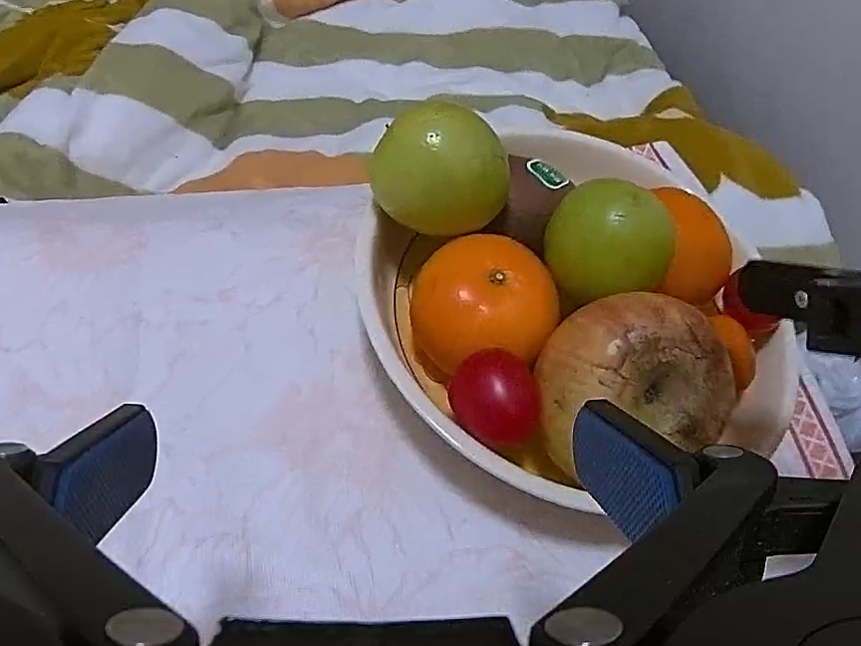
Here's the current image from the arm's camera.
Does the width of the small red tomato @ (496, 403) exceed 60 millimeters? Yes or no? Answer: no
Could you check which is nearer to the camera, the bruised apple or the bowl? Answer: For the bruised apple versus the bowl, closer to the camera is the bruised apple.
